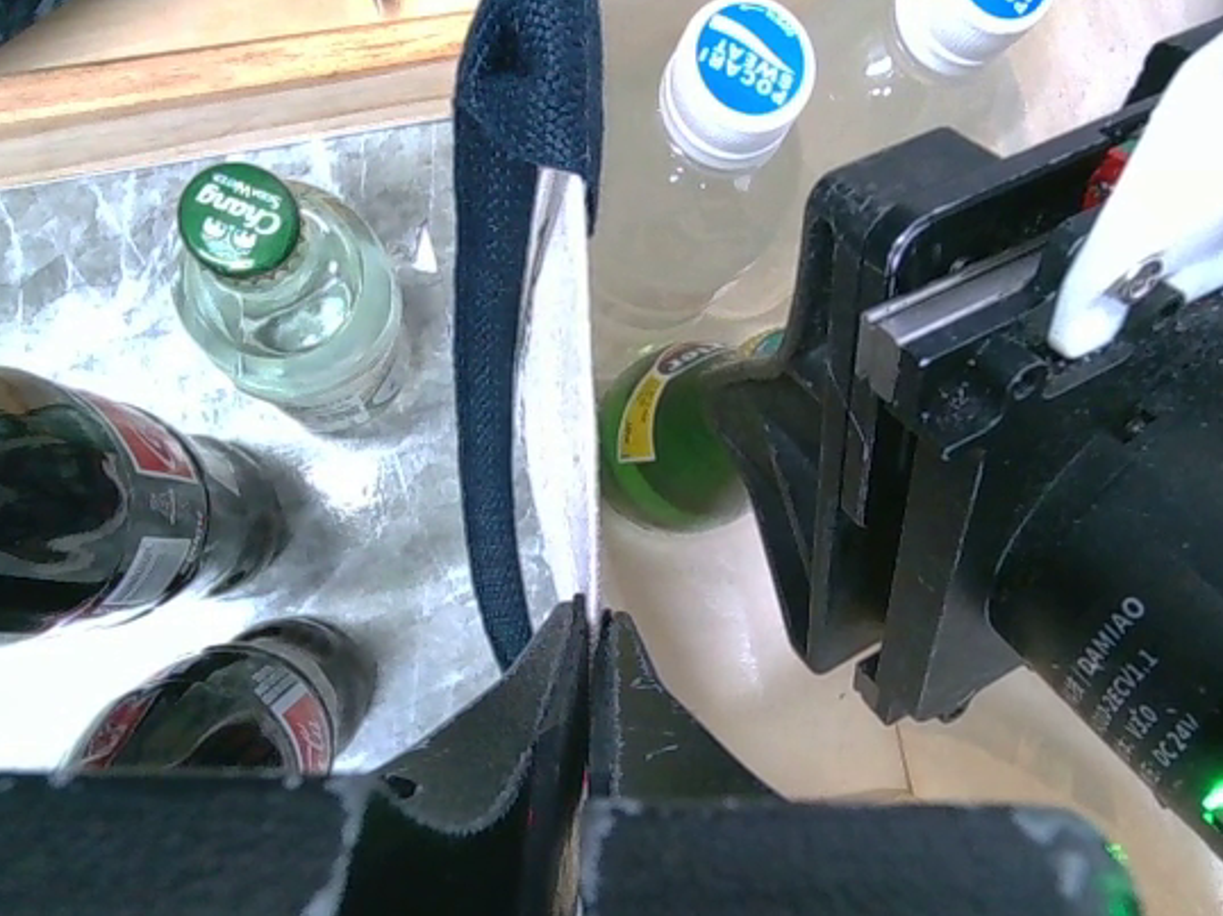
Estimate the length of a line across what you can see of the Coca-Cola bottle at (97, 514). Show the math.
Real size ≈ 5.1 cm
Opposite edges: (97, 396), (97, 619)
Size in pixels = 619 - 396 = 223 px
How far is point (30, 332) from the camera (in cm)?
34.8
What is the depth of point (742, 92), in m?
0.187
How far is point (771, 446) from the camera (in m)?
0.187
